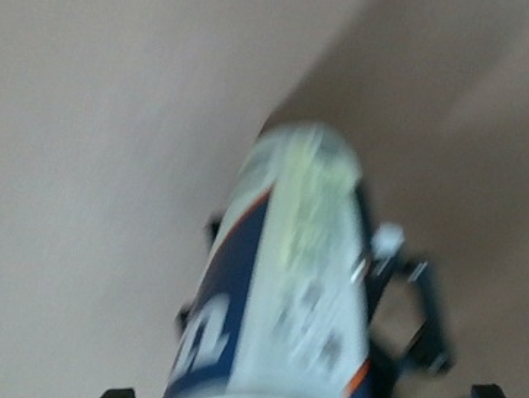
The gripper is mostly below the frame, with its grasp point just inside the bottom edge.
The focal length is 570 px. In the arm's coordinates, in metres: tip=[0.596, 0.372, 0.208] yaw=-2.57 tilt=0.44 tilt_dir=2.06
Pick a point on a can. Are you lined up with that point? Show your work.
Can: pixel (311, 180)
Going straight down, the gripper lands at: (333, 105)
Gap right in the picture ≈ -0.008 m
Gap up in the picture ≈ -0.008 m
Picture right, in the arm's axes = (cos(yaw), sin(yaw)) = (cos(-2.57), sin(-2.57)) = (-0.841, -0.541)
Picture up, in the arm's axes = (-sin(yaw), cos(yaw)) = (0.541, -0.841)
Move = gap right × picture right + gap up × picture up = -0.008 × (-0.841, -0.541) + (-0.008) × (0.541, -0.841) = (0.002, 0.011) m
New position = tip + move = (0.596, 0.372) + (0.002, 0.011) = (0.598, 0.383) m
Length of the move = √(0.002² + 0.011²) = 0.011 m
Lined up (within 0.02 m)? 0.011 < 0.02, so yes
